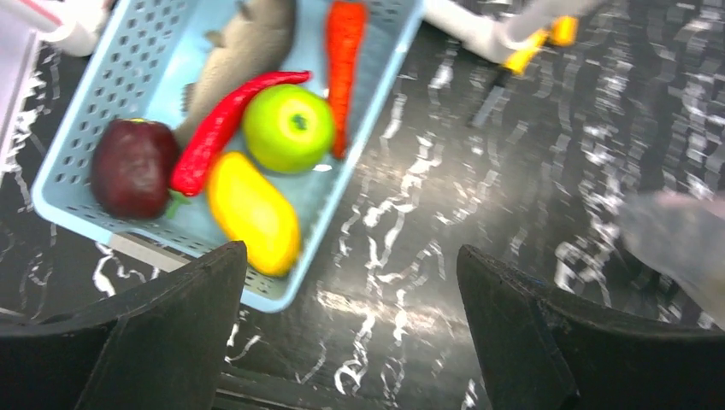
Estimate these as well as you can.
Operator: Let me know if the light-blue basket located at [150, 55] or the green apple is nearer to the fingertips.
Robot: The green apple.
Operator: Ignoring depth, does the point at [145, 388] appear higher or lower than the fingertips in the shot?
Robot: Lower.
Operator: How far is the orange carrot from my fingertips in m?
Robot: 0.266 m.
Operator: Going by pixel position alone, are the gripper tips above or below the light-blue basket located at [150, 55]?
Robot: Below.
